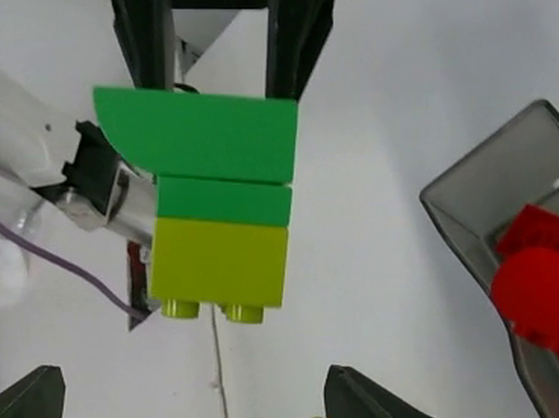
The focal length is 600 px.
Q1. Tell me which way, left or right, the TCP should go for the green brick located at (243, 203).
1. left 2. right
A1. 2

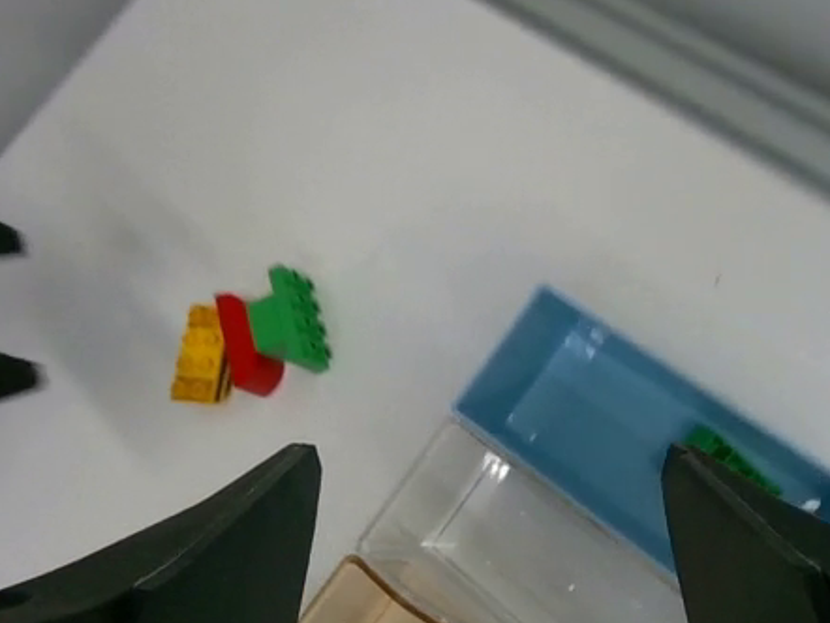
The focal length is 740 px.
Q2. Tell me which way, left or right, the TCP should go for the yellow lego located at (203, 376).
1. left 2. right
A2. 1

